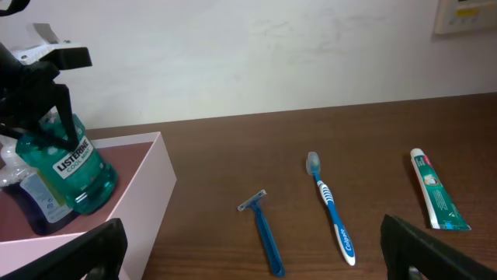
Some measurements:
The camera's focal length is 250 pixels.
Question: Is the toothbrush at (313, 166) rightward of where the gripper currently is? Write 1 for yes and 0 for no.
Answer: 1

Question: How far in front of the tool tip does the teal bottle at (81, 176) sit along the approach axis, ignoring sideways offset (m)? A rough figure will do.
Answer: About 0.21m

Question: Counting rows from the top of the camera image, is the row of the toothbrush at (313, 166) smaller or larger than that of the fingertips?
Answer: Smaller

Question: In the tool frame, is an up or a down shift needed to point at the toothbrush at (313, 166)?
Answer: Down

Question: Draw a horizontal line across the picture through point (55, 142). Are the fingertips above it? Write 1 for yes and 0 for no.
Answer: 0

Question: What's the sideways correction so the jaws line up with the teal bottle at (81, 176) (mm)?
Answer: Left: 224mm

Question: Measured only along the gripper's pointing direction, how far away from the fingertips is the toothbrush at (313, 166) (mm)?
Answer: About 262mm

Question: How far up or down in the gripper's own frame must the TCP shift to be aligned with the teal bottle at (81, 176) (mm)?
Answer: Down: 115mm

